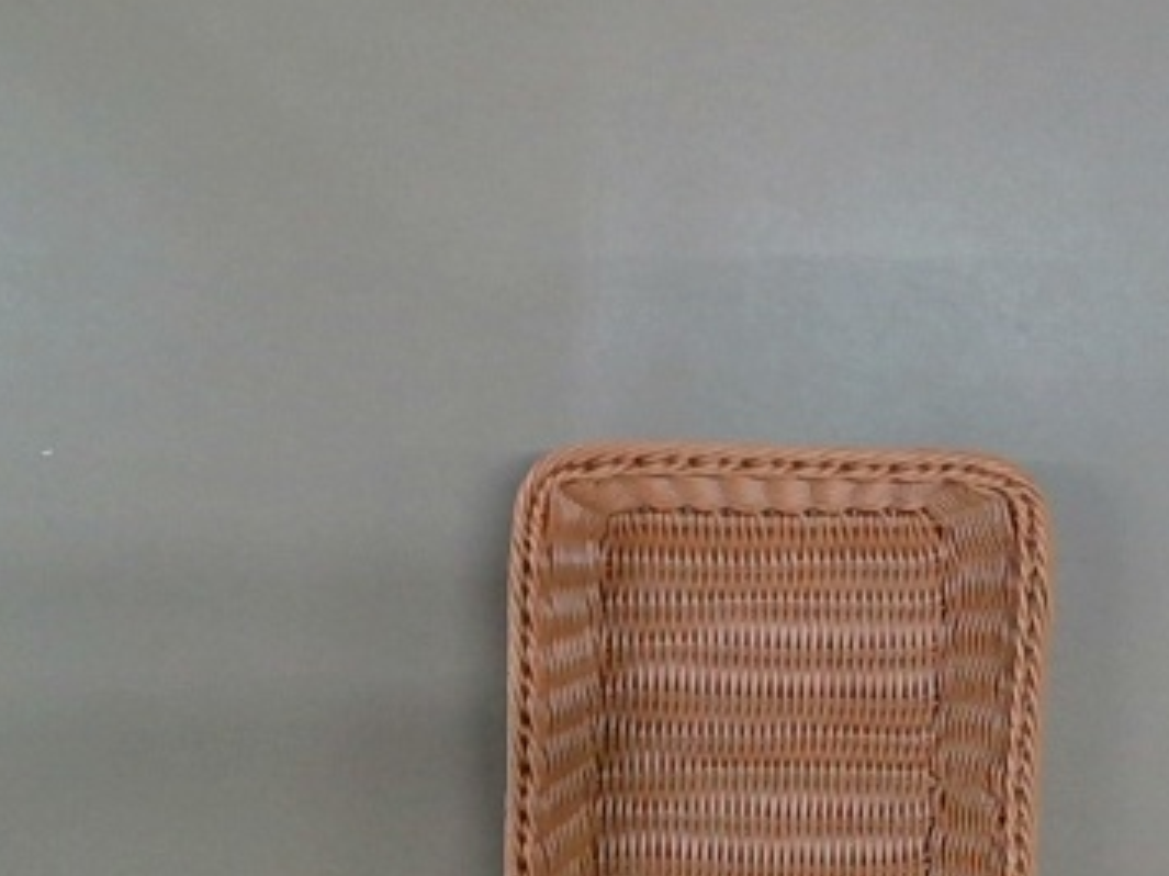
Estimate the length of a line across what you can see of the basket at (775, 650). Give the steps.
Actual span ≈ 23.9 cm
Edge pixels: (513, 806), (1033, 817)
Span in the image = √((1033 − 513)² + (817 − 806)²) = 520 px
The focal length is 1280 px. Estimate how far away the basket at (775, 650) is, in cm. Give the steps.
Depth = focal length × actual span / span in the image = 1280 × 23.9 / 520 = 58.8 cm
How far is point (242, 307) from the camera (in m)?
0.619
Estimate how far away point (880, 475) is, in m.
0.595
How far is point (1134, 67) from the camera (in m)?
0.632
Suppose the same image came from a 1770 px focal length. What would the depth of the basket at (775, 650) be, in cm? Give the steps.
Depth = focal length × actual span / span in the image = 1770 × 23.9 / 520 = 81.4 cm
